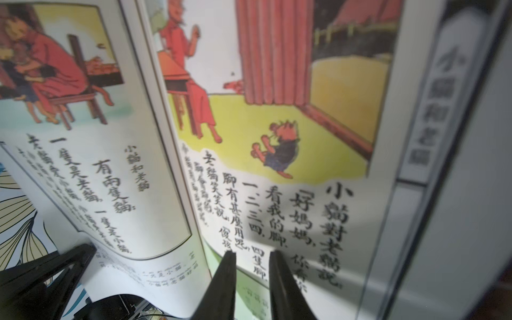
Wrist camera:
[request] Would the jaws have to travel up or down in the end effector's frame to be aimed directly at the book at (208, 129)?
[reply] up
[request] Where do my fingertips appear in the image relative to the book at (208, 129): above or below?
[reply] below
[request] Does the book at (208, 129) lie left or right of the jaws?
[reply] left
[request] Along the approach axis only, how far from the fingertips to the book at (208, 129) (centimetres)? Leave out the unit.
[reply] 1.7
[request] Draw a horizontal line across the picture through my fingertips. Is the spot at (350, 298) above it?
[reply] no
